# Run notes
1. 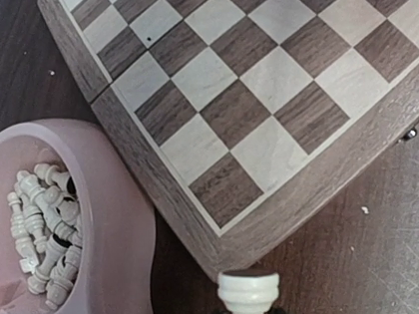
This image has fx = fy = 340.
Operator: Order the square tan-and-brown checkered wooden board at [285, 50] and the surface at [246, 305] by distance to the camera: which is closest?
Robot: surface at [246, 305]
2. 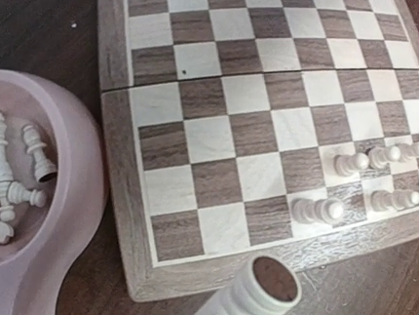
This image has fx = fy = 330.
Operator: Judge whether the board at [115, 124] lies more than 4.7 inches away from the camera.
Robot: yes
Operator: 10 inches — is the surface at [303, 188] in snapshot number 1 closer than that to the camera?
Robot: yes
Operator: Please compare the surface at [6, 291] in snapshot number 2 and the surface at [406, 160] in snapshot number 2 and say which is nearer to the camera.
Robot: surface at [6, 291] in snapshot number 2
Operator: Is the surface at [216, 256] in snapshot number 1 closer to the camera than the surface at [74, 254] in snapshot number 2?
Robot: yes
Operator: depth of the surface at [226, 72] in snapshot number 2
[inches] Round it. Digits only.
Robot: 9
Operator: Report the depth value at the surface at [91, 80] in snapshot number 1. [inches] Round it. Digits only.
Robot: 9
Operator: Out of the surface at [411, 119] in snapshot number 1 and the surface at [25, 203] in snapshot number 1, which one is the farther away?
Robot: surface at [25, 203] in snapshot number 1
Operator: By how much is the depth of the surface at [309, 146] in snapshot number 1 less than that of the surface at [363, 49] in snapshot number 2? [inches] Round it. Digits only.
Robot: 3
